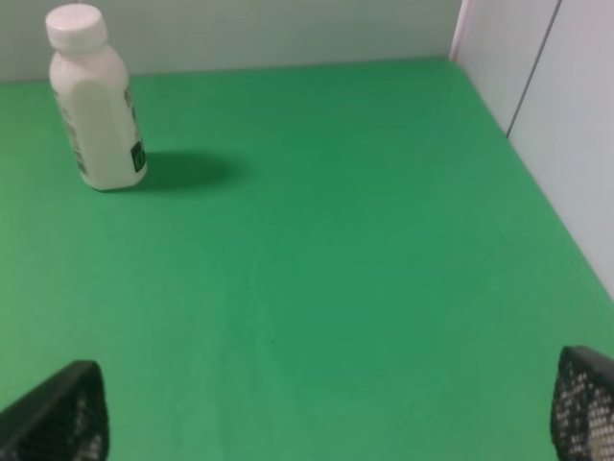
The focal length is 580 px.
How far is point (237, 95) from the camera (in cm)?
63.0
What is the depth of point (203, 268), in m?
0.459
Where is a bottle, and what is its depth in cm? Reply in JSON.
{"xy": [88, 74], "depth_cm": 42.9}
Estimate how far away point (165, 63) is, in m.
0.646
